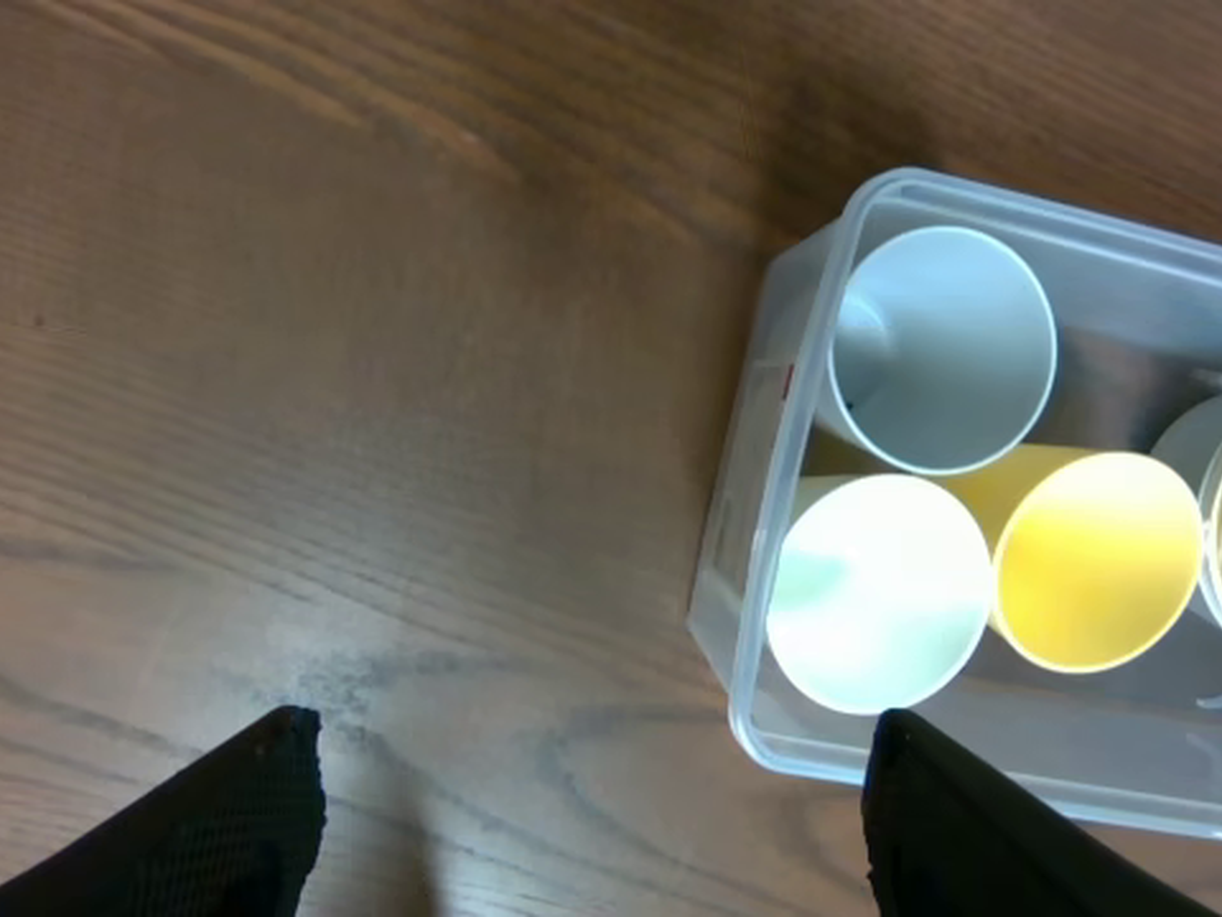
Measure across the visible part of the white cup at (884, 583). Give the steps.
Actual size ≈ 7.7 cm
Edges: (856, 715), (907, 478)
Size in the image = √((907 - 856)² + (715 - 478)²) = 242 px
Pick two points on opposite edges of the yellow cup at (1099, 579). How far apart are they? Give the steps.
Actual size ≈ 7.4 cm
Edges: (1048, 446), (1130, 658)
Size in the image = √((1130 - 1048)² + (658 - 446)²) = 227 px
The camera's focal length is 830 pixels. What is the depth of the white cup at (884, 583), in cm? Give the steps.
Depth = focal length × actual size / size in the image = 830 × 7.7 / 242 = 26.4 cm
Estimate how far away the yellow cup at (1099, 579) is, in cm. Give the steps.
Depth = focal length × actual size / size in the image = 830 × 7.4 / 227 = 27.1 cm
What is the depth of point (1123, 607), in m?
0.28
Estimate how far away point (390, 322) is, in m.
0.32
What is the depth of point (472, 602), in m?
0.33
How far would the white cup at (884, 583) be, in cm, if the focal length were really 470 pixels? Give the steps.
Depth = focal length × actual size / size in the image = 470 × 7.7 / 242 = 15.0 cm
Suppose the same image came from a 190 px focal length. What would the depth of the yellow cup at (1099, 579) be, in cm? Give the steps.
Depth = focal length × actual size / size in the image = 190 × 7.4 / 227 = 6.2 cm
